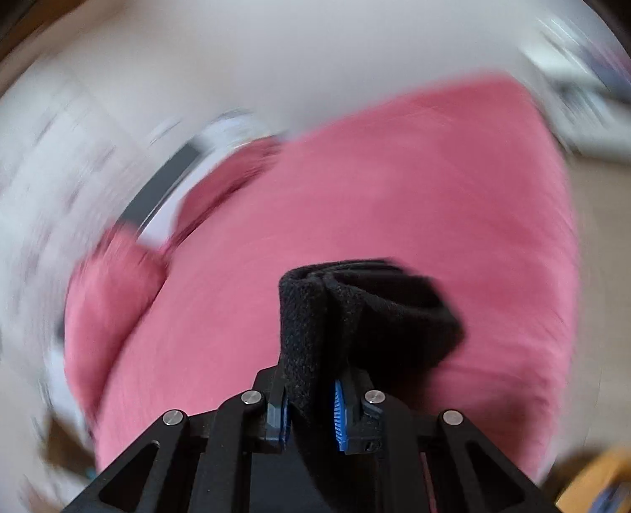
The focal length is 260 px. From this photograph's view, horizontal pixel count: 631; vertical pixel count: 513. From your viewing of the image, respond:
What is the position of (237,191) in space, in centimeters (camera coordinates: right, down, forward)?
(-36.9, -31.3, 115.6)

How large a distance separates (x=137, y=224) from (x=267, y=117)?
1388mm

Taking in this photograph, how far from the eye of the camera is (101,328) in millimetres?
805

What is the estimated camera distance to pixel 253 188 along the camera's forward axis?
100.4 cm

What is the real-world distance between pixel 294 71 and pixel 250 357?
1871 mm

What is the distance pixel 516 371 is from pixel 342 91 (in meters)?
1.801

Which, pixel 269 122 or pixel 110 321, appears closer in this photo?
pixel 110 321

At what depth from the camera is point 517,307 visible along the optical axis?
20.7cm

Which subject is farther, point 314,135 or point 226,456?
point 314,135

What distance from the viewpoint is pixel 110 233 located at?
4.174ft

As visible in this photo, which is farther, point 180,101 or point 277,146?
point 180,101

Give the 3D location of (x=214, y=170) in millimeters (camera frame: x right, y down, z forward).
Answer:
(-521, -456, 1224)

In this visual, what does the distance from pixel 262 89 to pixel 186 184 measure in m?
0.985

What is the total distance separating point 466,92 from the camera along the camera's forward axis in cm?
57.5

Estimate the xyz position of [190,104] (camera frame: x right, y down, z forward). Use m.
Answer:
(-1.128, -1.416, 1.856)

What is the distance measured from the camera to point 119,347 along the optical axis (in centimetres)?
86.8

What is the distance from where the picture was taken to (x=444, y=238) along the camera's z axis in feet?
1.084

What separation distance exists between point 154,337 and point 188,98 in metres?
2.164

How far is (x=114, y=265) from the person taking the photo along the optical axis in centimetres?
95.9

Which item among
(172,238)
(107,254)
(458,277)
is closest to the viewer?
(458,277)

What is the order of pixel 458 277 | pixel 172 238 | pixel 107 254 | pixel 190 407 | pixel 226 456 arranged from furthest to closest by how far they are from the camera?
pixel 172 238
pixel 107 254
pixel 190 407
pixel 458 277
pixel 226 456

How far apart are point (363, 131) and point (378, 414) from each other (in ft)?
2.736

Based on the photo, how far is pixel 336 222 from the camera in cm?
49.7
